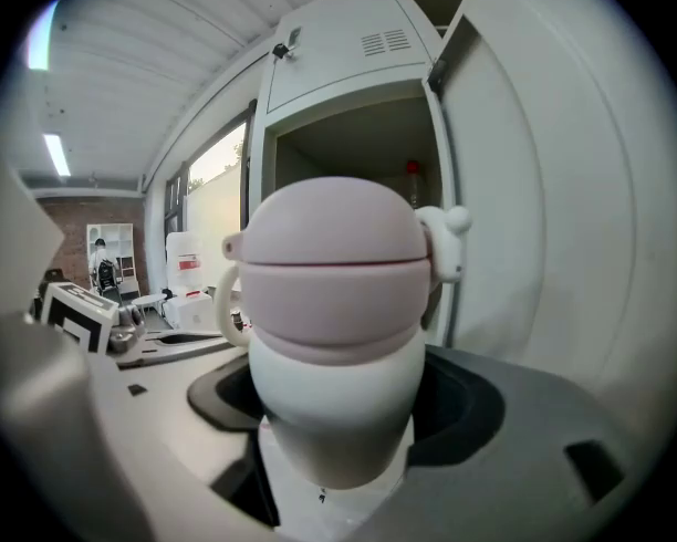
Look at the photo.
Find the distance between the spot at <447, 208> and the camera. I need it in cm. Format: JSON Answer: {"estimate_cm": 14.0}
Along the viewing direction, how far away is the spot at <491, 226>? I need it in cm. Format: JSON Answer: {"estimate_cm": 10.1}
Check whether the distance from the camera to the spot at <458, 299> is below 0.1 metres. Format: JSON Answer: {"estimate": false}
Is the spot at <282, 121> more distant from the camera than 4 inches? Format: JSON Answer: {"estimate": true}
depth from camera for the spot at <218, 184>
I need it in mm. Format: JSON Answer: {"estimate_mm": 1436}
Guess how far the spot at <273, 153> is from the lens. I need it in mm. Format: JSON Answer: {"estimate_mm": 231}
